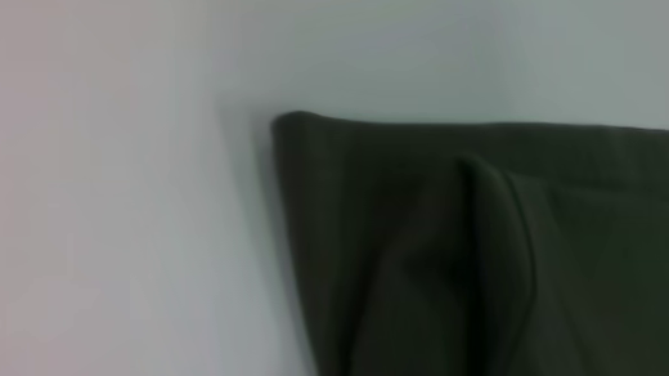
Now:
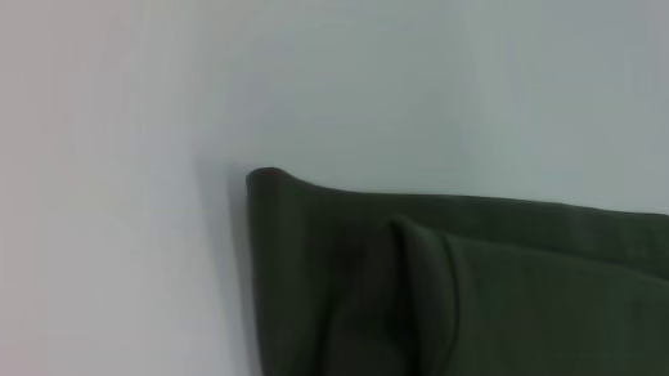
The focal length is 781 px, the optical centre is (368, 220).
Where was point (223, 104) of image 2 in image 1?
out of view
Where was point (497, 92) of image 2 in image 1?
out of view
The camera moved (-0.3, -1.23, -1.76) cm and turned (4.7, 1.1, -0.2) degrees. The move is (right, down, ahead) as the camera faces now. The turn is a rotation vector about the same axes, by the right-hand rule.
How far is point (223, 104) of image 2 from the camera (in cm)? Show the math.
Same point in image 1: out of view, so can't triangulate
Depth by eye ≈ 24.0 cm
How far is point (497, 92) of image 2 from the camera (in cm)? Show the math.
Same point in image 1: out of view, so can't triangulate
Depth by eye ≈ 31.7 cm
